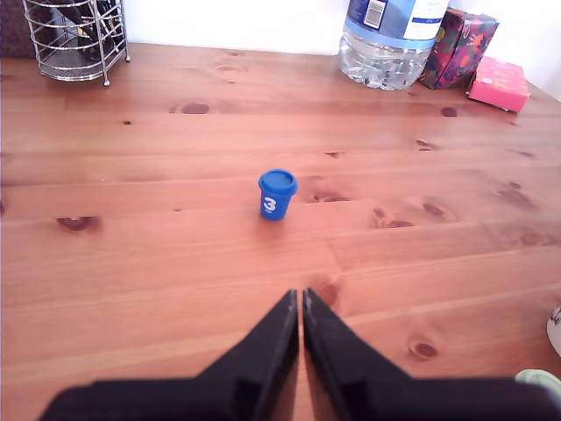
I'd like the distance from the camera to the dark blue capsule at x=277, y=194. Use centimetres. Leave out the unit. 32.4
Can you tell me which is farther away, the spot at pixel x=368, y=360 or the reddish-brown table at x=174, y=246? reddish-brown table at x=174, y=246
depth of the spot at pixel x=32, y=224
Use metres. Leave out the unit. 0.304
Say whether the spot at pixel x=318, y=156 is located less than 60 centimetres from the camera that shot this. Yes
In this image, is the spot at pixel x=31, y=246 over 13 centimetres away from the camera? Yes
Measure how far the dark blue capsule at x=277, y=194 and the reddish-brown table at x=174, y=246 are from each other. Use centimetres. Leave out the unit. 9.2
